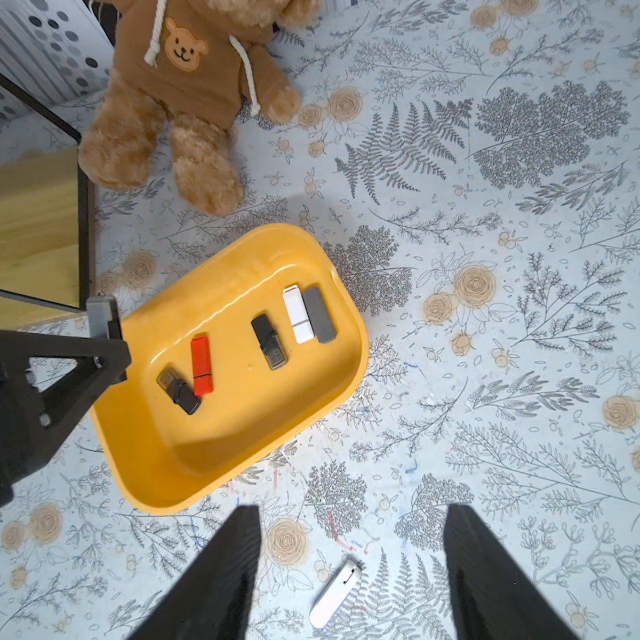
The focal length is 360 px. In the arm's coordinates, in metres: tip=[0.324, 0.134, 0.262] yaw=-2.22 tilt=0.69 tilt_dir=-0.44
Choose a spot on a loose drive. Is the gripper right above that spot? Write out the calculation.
Loose drive: at (336, 593)
Where the gripper would land: (398, 436)
Offset right in the image ~ -0.056 m
Offset up in the image ~ -0.124 m
Image right, in the arm's axes = (cos(yaw), sin(yaw)) = (cos(-2.22), sin(-2.22)) = (-0.605, -0.797)
Image up, in the arm's axes = (-sin(yaw), cos(yaw)) = (0.797, -0.605)
Move = offset right * image right + offset up * image up = -0.056 * (-0.605, -0.797) + (-0.124) * (0.797, -0.605) = (-0.065, 0.120) m
New position = tip + move = (0.324, 0.134) + (-0.065, 0.120) = (0.259, 0.254) m
Distance to move = sqrt((-0.065)**2 + 0.120**2) = 0.136 m
Lined up (within 0.02 m)? 0.136 >= 0.02, so no
